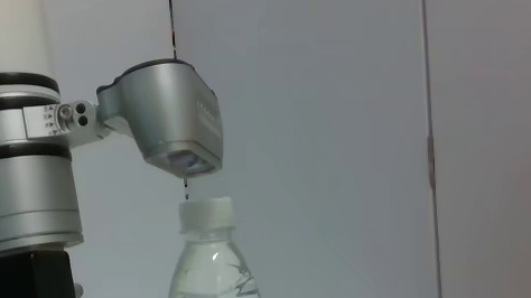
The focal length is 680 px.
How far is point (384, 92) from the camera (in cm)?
66.5
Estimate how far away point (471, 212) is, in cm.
60.4
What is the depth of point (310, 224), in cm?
77.2
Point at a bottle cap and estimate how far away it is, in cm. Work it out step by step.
Location: (201, 214)
Edges: (181, 216), (232, 212)
Apparent size = √((232 − 181)² + (216 − 212)²) = 51 px
True size ≈ 3.0 cm
Distance from the camera = focal length × true size / apparent size = 680 × 3.0 / 51 = 40.0 cm
